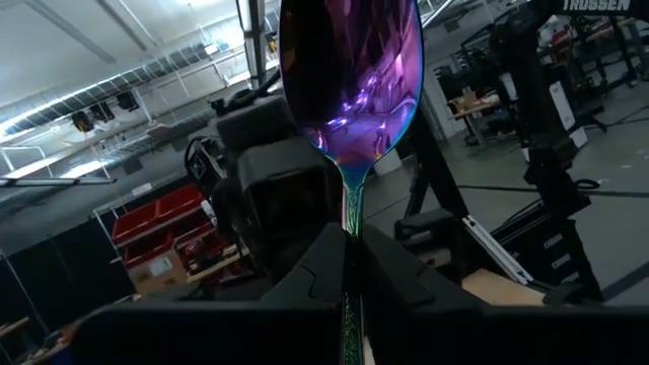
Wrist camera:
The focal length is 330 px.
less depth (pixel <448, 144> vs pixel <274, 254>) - pixel <274, 254>
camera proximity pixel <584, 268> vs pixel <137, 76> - pixel <584, 268>
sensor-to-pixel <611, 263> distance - 174cm
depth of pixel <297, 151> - 19cm
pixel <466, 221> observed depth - 63cm
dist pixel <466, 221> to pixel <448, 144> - 549cm
